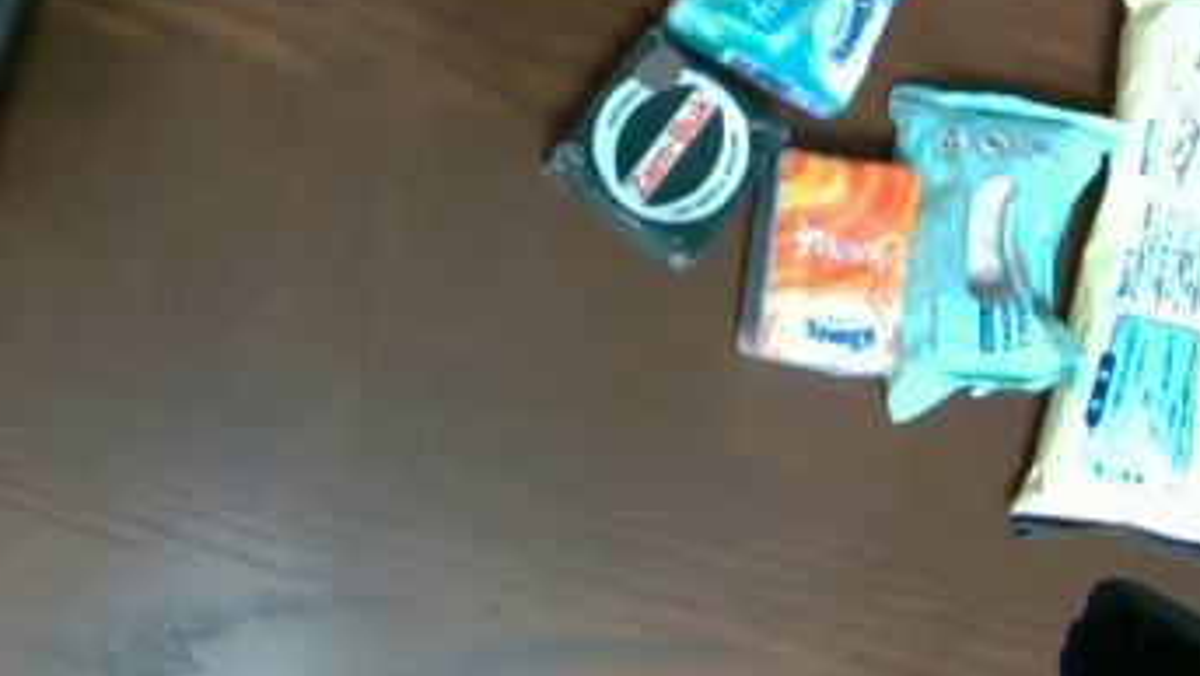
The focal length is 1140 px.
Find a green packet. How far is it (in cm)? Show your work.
Pixel: (666, 155)
Edges: (610, 226), (723, 83)
Apparent size = √((723 − 610)² + (226 − 83)²) = 182 px
True size ≈ 6.5 cm
Depth = focal length × true size ÷ apparent size = 1140 × 6.5 ÷ 182 = 40.7 cm
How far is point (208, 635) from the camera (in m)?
0.402
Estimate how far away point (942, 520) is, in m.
0.426
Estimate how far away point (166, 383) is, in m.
0.408
